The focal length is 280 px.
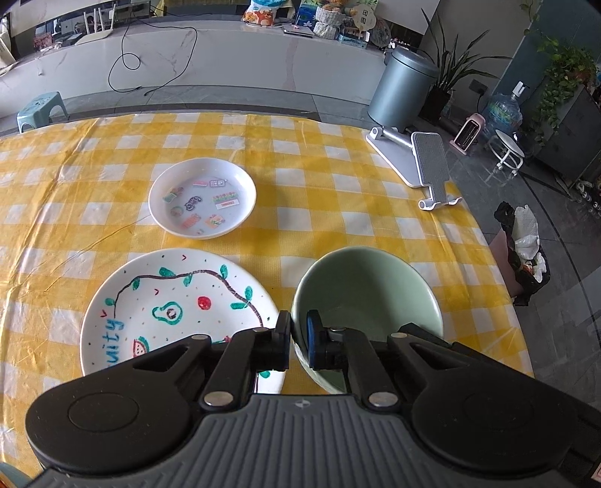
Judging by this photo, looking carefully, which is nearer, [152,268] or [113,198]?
[152,268]

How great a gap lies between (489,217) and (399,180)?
3.392 feet

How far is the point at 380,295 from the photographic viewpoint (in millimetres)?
184

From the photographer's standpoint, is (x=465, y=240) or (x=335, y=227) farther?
(x=465, y=240)

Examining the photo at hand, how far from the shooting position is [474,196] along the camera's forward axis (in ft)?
3.631

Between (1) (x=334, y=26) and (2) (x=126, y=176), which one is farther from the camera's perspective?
(1) (x=334, y=26)

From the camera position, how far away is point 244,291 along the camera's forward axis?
0.622 feet

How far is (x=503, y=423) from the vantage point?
4.2 cm

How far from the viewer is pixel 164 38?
0.840 m

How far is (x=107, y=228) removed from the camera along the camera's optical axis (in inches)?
7.84

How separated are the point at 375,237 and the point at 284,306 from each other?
0.114 meters

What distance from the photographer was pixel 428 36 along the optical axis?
113.2 centimetres

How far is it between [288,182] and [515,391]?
0.836 feet

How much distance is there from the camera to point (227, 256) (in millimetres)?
212

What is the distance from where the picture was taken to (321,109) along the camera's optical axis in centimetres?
116.0

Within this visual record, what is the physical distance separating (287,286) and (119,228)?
5.94 inches

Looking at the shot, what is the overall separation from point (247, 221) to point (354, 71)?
1269 millimetres

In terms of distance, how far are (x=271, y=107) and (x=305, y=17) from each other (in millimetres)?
557

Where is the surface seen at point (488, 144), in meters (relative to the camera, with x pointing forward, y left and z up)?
(1.431, -1.212, 0.689)

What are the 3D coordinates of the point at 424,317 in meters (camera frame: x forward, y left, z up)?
(0.167, -0.080, -0.044)

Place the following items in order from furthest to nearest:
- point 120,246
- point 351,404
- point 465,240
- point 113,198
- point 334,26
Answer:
point 334,26, point 465,240, point 113,198, point 120,246, point 351,404

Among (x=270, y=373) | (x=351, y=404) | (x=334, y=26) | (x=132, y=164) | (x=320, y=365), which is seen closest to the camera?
(x=351, y=404)

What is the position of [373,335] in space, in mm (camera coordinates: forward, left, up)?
(179, -49, -57)
